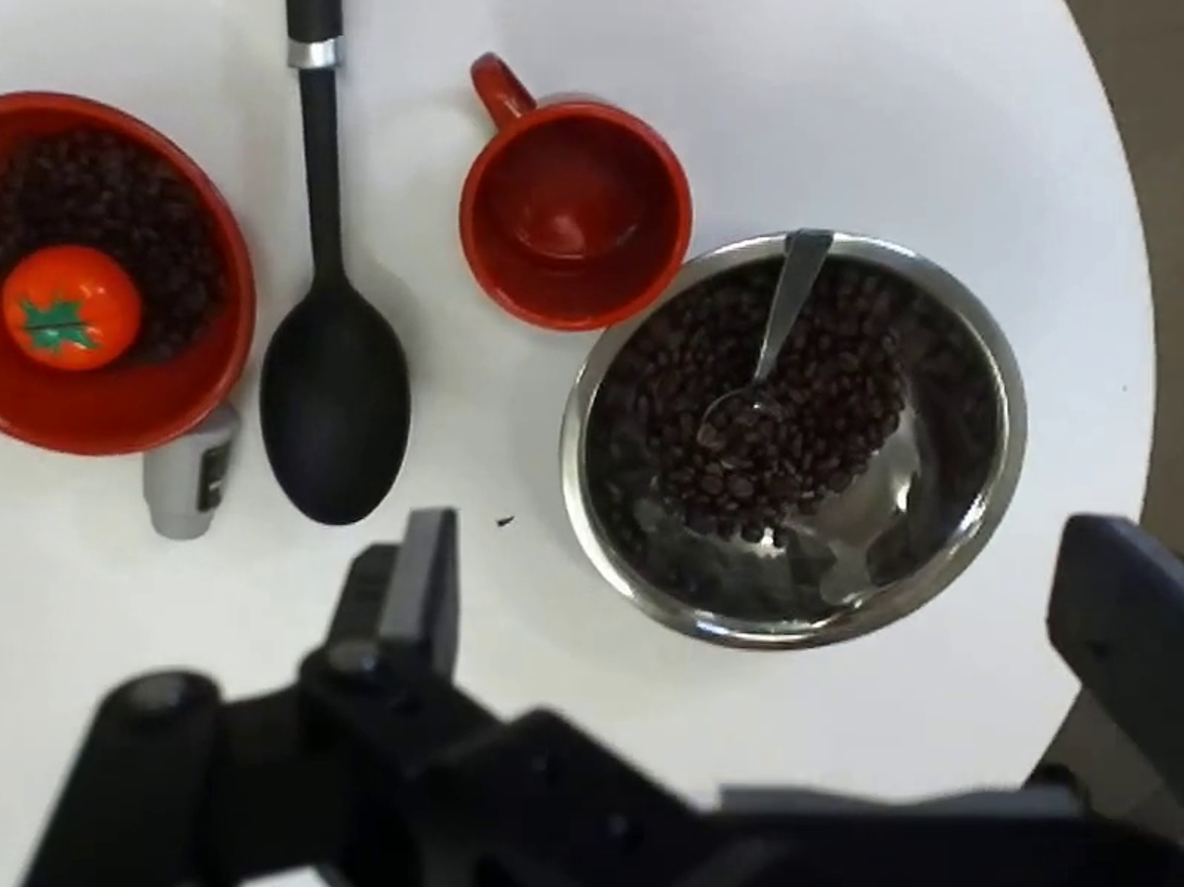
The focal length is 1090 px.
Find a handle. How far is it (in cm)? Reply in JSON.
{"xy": [509, 103], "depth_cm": 43.4}
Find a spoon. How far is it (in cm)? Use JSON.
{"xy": [806, 243], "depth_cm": 47.8}
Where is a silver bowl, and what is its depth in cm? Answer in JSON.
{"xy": [859, 562], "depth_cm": 52.7}
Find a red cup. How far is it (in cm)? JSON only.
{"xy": [576, 195], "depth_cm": 50.5}
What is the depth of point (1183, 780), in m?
0.132
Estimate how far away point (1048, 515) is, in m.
0.564
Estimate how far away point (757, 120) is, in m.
0.493
